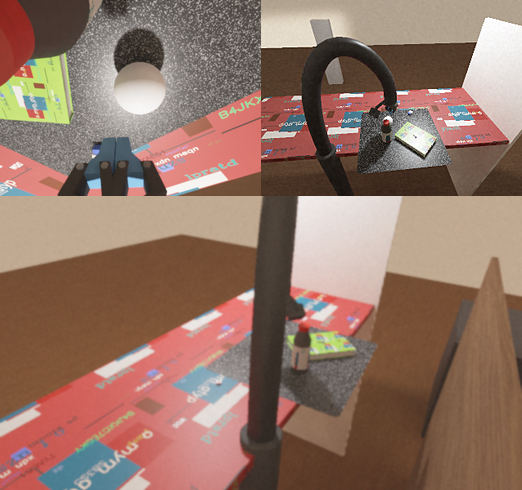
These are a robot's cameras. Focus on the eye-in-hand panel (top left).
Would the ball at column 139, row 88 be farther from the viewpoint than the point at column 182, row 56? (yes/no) no
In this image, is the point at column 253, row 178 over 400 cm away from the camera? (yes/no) no
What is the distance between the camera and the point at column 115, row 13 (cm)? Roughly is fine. Maybe 17 cm.
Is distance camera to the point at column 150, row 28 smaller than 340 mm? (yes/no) yes
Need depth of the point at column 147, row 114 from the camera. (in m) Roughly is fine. I'd estimate 0.25 m.
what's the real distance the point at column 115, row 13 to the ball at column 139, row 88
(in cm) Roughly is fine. Best guess: 8 cm.
